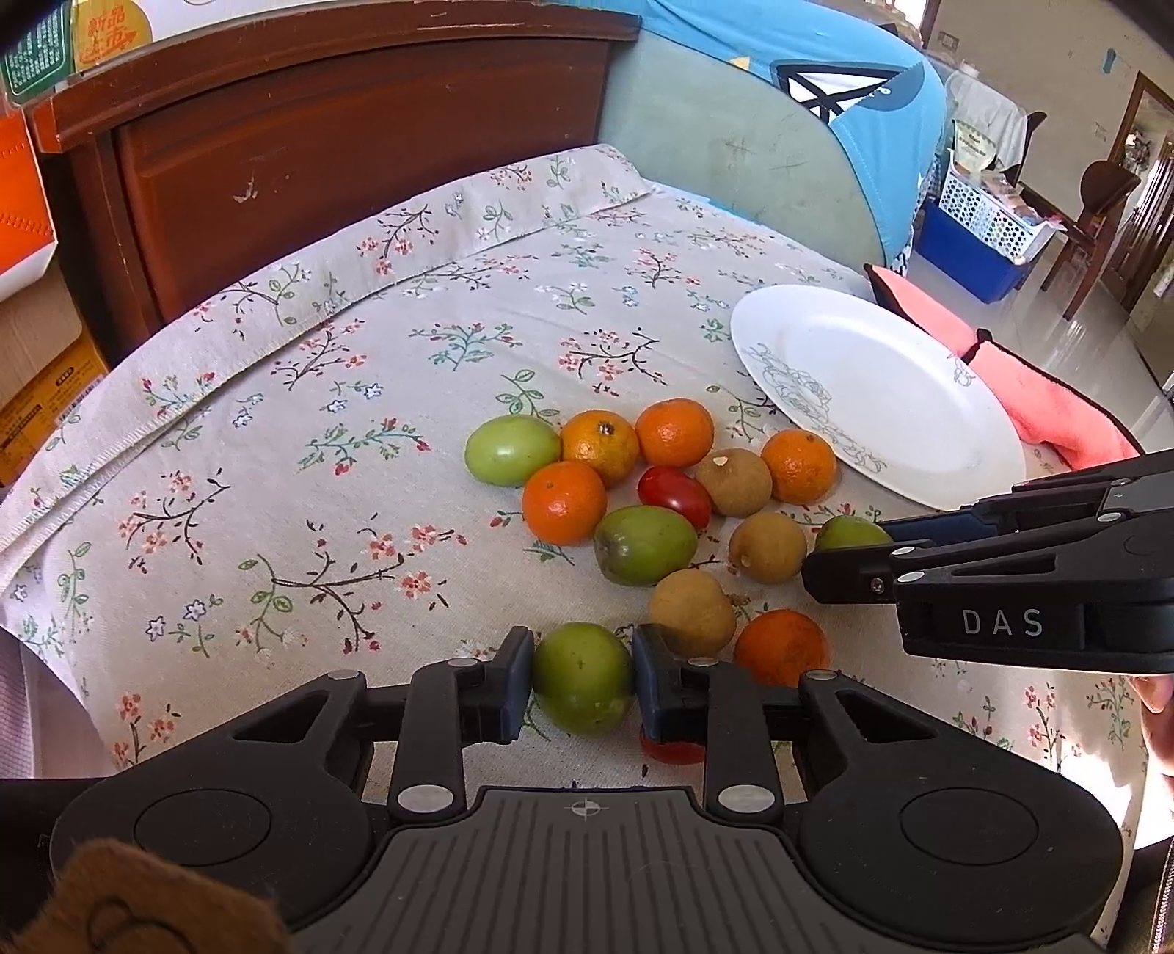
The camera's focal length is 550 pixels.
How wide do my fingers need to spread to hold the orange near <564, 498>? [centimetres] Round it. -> approx. 3 centimetres
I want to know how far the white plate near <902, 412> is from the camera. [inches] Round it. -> approx. 11 inches
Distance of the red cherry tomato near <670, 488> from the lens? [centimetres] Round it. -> approx. 20 centimetres
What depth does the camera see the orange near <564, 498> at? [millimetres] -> approx. 188 millimetres
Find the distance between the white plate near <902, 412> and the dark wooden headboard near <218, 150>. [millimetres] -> approx. 408 millimetres
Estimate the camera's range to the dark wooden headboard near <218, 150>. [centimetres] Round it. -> approx. 19 centimetres
